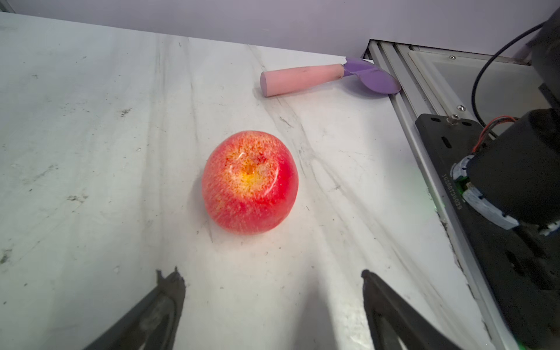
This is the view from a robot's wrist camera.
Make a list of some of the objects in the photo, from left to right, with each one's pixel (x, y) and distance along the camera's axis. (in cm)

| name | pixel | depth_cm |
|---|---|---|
| red apple | [250, 181] | 10.4 |
| purple spoon | [273, 83] | 22.4 |

